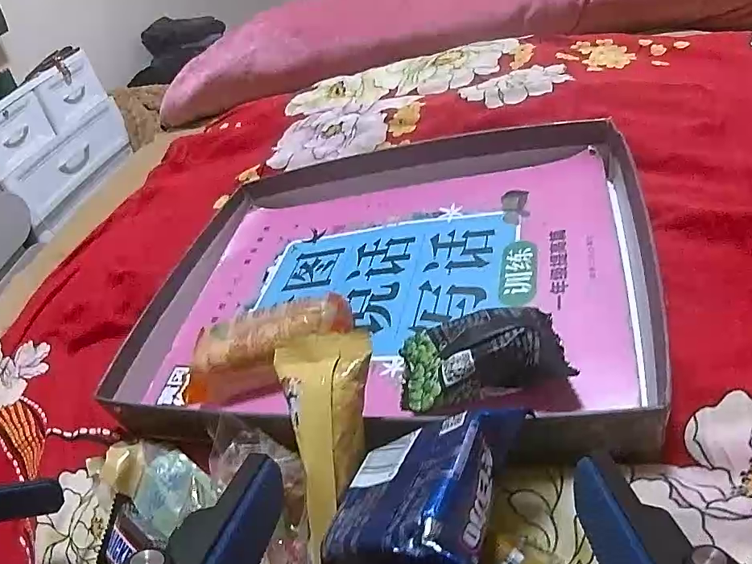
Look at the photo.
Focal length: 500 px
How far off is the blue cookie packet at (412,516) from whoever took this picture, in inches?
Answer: 4.8 inches.
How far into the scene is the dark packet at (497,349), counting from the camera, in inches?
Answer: Close to 7.6 inches.
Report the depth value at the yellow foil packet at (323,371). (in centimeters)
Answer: It's about 17.0 centimeters away.
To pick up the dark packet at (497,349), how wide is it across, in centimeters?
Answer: Looks like 3.7 centimeters.
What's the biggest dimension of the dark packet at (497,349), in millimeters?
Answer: Probably 69 millimeters.
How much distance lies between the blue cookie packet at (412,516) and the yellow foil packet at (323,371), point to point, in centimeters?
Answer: Best guess: 6.7 centimeters.
